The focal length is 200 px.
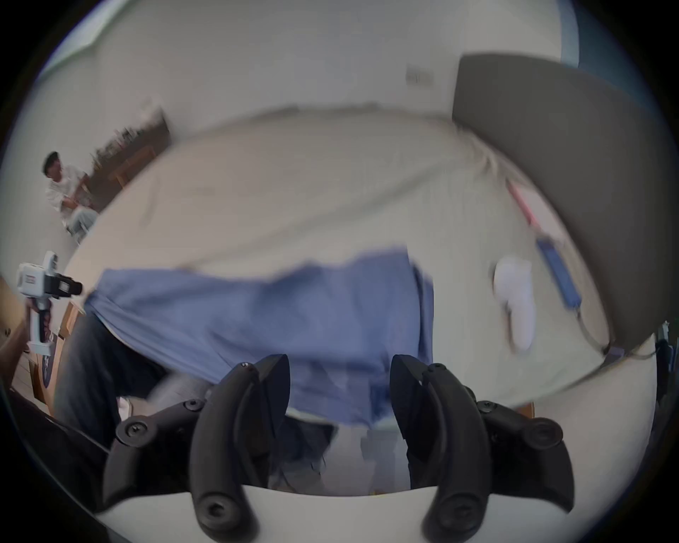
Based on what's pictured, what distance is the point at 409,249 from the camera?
0.931ft

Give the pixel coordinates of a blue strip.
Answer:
(557, 274)

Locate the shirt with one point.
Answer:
[256,320]

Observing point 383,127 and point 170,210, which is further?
point 383,127

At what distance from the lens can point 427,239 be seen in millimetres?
295

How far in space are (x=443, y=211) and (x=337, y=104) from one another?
120.5 cm

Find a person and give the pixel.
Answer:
[66, 191]

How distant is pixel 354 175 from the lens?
1.322 ft

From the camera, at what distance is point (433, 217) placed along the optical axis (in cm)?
32.4

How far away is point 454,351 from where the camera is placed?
200mm

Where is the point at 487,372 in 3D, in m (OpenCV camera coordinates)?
(0.178, 0.121, 0.181)

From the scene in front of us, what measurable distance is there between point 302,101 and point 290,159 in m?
0.99

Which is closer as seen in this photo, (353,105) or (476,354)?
(476,354)

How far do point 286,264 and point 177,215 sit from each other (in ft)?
1.15

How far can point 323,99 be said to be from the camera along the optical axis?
0.98 metres

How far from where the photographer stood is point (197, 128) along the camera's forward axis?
3.527 feet

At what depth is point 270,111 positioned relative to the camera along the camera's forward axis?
1.03 meters

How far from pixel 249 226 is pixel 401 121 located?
883 mm

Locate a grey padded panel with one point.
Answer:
[551,148]

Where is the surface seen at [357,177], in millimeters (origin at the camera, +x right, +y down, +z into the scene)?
(39, -203, 399)
